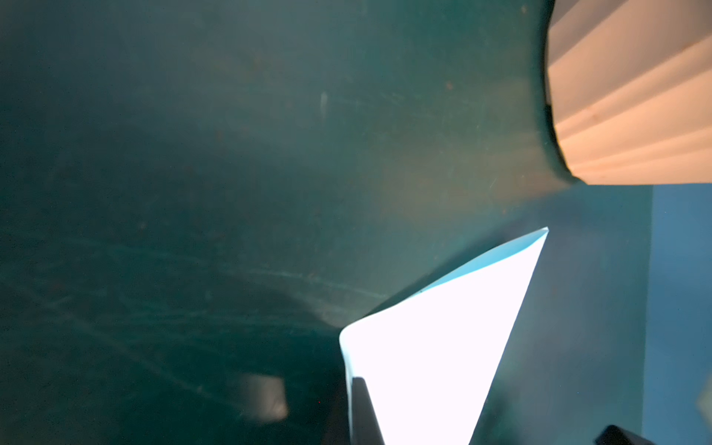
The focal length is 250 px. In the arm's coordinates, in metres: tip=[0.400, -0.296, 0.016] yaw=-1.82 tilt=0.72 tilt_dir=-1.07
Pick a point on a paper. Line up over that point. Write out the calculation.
Paper: pixel (424, 351)
Spot straight below the gripper: (347, 371)
Offset right in the image ≈ 0.043 m
Offset up in the image ≈ -0.002 m
Image right, in the arm's axes = (cos(yaw), sin(yaw)) = (cos(-1.82), sin(-1.82)) = (-0.247, -0.969)
Image up, in the arm's axes = (-sin(yaw), cos(yaw)) = (0.969, -0.247)
Move = offset right × image right + offset up × image up = 0.043 × (-0.247, -0.969) + (-0.002) × (0.969, -0.247) = (-0.013, -0.041) m
Goal = tip + move = (0.400, -0.296) + (-0.013, -0.041) = (0.387, -0.337) m
Distance to move = √((-0.013)² + (-0.041)²) = 0.043 m
Lined up to begin with (within 0.02 m)? 0.043 ≥ 0.02, so no
